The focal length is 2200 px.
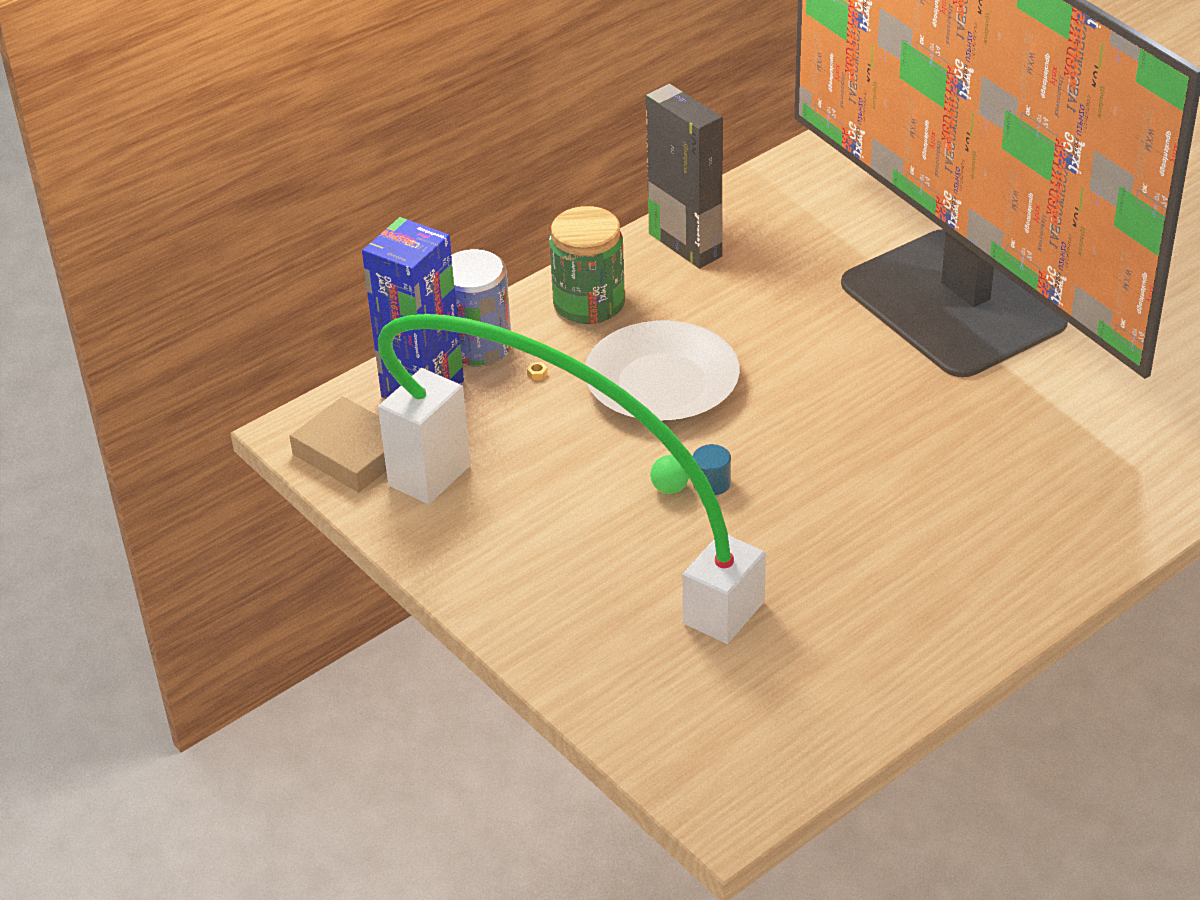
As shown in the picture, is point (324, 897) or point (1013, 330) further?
point (324, 897)

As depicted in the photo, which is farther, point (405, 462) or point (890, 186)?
point (890, 186)

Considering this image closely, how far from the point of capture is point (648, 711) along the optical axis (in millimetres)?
2030

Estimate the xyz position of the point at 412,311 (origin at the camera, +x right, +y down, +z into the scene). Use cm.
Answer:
(-19.2, -14.2, 225.5)

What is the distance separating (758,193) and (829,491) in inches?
20.61

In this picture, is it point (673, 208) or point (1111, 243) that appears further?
point (673, 208)

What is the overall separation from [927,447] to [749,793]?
1.629 feet

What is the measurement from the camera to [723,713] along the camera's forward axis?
6.645ft

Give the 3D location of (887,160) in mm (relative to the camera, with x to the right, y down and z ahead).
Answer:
(320, -322, 2449)

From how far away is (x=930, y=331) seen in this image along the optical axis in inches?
94.88

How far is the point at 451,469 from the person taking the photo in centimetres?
225.5

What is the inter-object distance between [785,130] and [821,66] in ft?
2.50

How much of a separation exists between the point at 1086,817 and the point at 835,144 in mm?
1011

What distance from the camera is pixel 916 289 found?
2466mm

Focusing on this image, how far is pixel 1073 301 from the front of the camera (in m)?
2.26

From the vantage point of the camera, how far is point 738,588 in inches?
81.00

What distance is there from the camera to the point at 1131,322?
2195 mm
